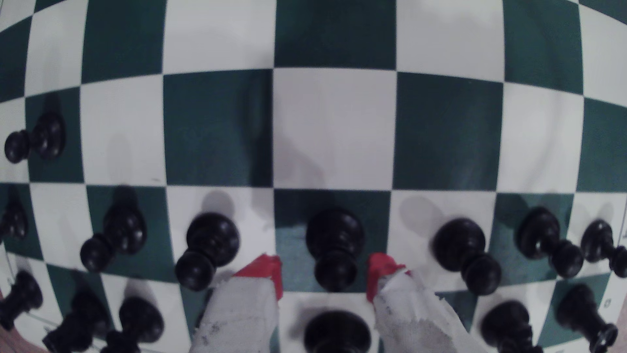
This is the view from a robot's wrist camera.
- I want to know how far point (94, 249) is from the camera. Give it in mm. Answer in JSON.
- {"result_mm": 100}
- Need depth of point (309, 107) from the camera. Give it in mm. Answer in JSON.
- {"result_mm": 117}
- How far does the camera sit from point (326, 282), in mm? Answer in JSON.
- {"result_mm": 100}
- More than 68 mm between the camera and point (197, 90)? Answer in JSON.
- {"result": true}
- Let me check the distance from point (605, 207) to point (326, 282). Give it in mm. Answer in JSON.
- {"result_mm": 117}
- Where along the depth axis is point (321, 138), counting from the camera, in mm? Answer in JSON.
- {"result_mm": 120}
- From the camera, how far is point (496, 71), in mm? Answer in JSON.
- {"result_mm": 114}
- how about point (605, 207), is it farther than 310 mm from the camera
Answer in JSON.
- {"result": false}
